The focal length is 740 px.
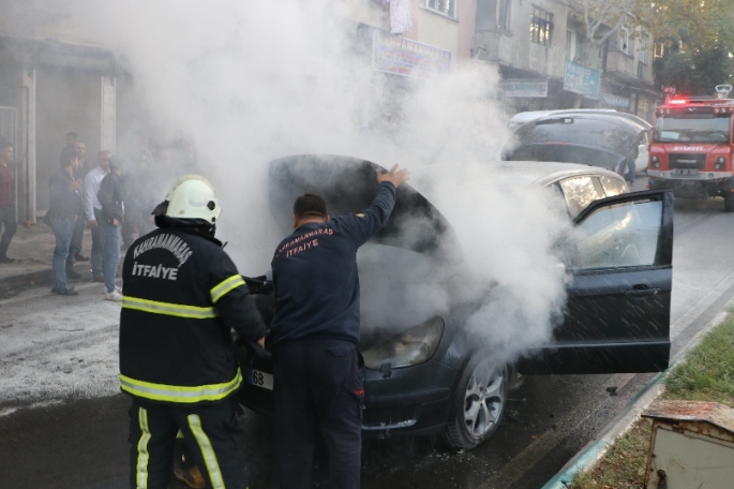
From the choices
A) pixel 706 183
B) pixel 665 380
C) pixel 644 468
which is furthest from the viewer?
pixel 706 183

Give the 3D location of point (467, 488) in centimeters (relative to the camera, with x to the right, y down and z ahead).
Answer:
(52, 126, 388)

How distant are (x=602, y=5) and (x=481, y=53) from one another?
17.5 ft

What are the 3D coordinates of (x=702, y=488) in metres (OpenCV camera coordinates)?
(1.45, 1.06, 3.29)

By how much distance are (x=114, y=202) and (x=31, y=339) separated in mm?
2144

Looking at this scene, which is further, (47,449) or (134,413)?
(47,449)

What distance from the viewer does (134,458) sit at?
3.14m

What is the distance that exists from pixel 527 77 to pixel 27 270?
20196 millimetres

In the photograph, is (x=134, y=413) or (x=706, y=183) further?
(x=706, y=183)

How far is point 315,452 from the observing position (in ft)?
14.1

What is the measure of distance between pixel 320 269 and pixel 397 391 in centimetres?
82

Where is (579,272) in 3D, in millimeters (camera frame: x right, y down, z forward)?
(1303, 174, 4613)

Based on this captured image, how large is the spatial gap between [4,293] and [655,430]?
694cm

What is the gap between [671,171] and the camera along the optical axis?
1555cm

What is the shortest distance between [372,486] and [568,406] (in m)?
1.73

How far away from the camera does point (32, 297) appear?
25.5 ft

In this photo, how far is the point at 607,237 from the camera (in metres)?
4.93

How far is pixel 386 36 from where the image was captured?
6831 millimetres

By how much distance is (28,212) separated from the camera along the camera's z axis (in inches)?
474

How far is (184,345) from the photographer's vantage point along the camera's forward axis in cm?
298

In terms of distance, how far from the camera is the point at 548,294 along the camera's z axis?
175 inches

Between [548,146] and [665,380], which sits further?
[548,146]

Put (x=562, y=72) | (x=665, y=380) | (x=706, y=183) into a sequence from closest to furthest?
1. (x=665, y=380)
2. (x=706, y=183)
3. (x=562, y=72)
